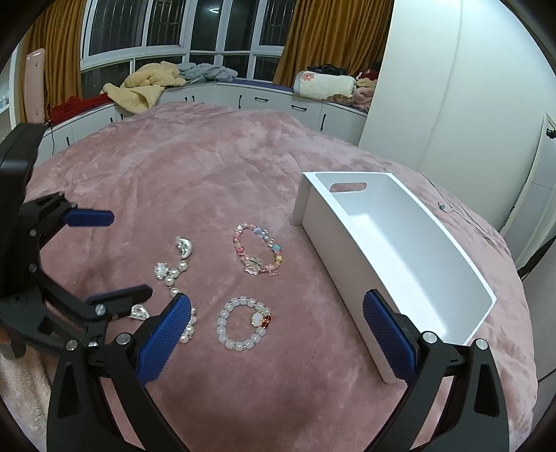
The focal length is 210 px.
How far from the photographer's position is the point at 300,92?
4.408 feet

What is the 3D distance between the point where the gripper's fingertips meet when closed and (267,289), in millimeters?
130

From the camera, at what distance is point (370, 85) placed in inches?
46.00

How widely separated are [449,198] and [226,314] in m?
0.739

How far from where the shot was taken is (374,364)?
0.647 feet

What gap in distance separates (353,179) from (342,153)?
0.341 metres

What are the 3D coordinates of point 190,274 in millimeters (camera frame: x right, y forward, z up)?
(-106, 241, -52)

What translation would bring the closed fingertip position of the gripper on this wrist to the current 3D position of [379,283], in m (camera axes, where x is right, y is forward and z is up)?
(0.093, 0.049, -0.012)

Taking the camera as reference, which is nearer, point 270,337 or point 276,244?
point 270,337

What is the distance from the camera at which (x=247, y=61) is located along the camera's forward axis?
192.6 centimetres

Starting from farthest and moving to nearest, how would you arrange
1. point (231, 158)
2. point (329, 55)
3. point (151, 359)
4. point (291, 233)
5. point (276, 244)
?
point (329, 55) > point (231, 158) > point (291, 233) > point (276, 244) > point (151, 359)

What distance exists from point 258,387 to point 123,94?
5.541ft

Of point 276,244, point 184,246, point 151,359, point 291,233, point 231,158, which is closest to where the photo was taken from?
point 151,359

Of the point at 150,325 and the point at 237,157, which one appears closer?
the point at 150,325

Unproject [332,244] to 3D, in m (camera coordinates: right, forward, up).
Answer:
(0.068, 0.262, -0.017)

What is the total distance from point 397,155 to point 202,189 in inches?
45.29

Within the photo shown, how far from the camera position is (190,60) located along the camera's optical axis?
1.739 m

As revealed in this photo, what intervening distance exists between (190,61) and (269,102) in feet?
4.401

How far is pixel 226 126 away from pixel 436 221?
510 mm

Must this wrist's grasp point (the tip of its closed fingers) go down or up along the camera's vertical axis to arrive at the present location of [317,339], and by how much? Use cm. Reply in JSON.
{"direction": "down", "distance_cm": 8.5}

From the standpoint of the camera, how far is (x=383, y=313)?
85 millimetres

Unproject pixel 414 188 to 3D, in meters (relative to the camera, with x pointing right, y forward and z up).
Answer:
(0.394, 0.516, 0.123)

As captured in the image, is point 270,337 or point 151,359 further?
point 270,337

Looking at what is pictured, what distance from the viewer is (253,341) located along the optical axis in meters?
0.204

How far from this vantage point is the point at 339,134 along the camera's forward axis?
1.436 metres

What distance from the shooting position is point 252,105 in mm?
1631

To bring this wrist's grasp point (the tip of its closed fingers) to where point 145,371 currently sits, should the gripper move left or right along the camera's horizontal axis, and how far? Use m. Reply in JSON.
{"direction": "left", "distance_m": 0.050}
